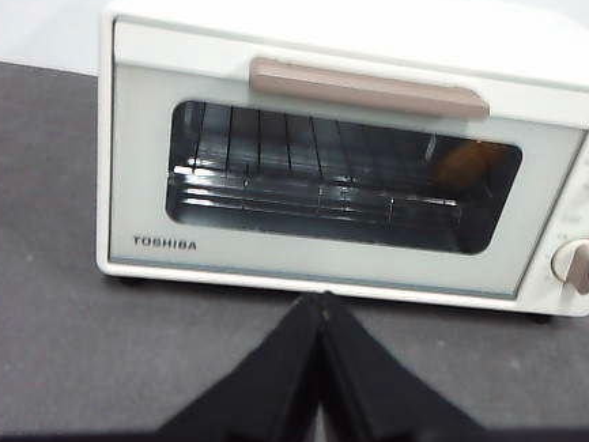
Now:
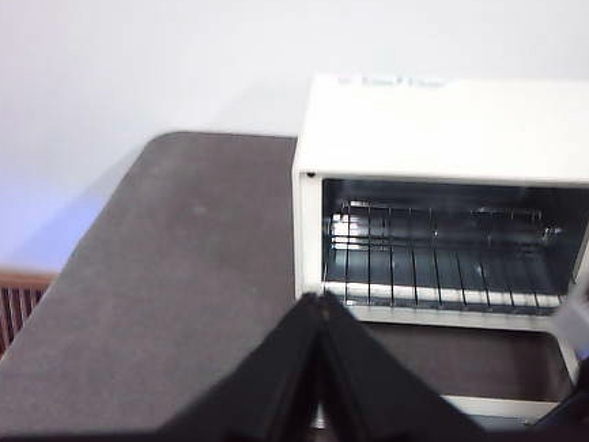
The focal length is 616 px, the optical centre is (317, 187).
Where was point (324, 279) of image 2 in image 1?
[145, 234]
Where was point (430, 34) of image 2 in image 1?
out of view
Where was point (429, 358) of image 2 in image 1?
hidden
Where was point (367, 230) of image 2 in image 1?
[221, 181]
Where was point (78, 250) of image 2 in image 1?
out of view
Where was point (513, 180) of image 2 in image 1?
[454, 70]
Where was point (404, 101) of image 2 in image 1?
out of view
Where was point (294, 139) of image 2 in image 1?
hidden
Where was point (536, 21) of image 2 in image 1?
out of view
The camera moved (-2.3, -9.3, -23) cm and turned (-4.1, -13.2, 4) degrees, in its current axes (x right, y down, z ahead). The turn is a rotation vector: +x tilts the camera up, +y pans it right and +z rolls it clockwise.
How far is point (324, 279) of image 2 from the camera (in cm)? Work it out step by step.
In image 1: (145, 234)
Lens distortion: small
Corrected for the turn = (145, 234) rotated by (4.1, 13.2, -4) degrees = (293, 195)
Parallax in y = 195 - 279 = -84 px
Pixels from centre = 195 - 187 = 8 px
Depth = (focal length * move down - pixels from centre * move ahead) / parallax = (616 * (-9.3) - 8 * (-23)) / (-84) = (-5728.8 - (-184)) / (-84) = -5544.8 / (-84) = 66.0 cm
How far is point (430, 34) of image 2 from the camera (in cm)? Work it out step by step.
In image 1: out of view, so can't triangulate
Depth ≈ 90.8 cm
